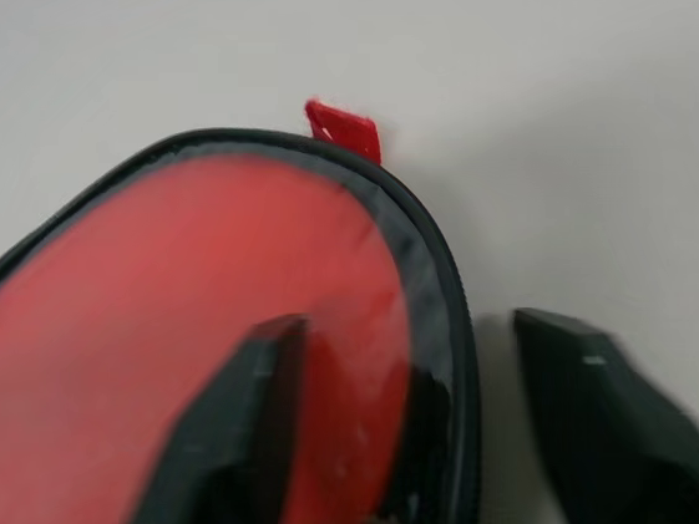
Next, the distance between point [536, 355] and point [440, 459]. Use m. Digits only. 0.026
quick q: point [457, 182] farther from cam than point [536, 355]? Reply YES or NO. YES
What's the range from the camera to point [383, 283]? Use m. Digits only. 0.106
Point [494, 147] vs point [440, 459], which is nearer the lens? point [440, 459]
What is the true 3D distance from point [494, 147] to point [479, 163]? Use m. Digits only. 0.006
In this picture, how far from the camera is point [479, 163]? Use m. Digits only. 0.136
Tell me the distance from the viewpoint to point [467, 488]. Use m. Digits only. 0.075
